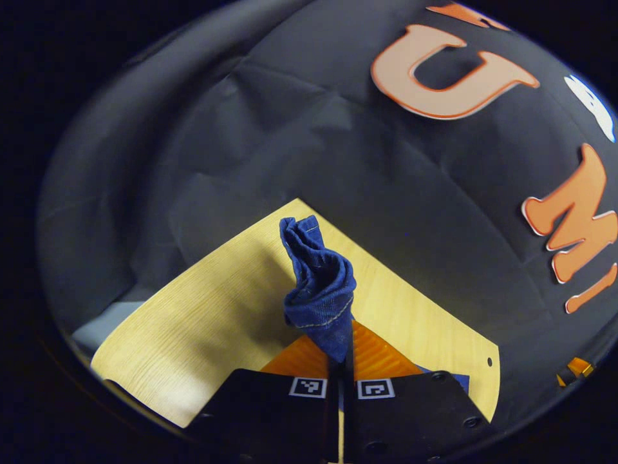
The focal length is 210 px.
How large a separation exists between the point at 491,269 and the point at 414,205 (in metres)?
0.284

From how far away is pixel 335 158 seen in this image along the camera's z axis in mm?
393

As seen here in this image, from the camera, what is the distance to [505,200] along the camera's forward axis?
253 millimetres

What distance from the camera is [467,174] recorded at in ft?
0.886

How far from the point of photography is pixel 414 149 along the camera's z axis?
0.298 metres

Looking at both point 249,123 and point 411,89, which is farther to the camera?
point 249,123

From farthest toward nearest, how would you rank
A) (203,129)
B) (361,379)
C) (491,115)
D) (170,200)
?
1. (170,200)
2. (203,129)
3. (491,115)
4. (361,379)

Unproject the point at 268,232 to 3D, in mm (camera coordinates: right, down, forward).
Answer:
(-104, 1, 517)

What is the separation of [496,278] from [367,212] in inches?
15.69

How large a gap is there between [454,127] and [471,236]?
264 mm

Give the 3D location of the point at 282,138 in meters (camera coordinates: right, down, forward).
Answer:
(-0.067, -0.236, 0.417)

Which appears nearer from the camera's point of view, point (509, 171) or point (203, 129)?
point (509, 171)

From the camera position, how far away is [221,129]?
44.3cm

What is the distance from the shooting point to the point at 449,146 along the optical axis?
0.259 m

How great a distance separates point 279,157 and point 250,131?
0.111m

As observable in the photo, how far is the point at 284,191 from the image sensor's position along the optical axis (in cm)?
51.1

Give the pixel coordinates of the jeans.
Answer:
(320, 283)

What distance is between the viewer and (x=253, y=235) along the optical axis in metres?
0.485

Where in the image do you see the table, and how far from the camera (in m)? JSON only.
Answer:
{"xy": [214, 309], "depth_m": 0.309}
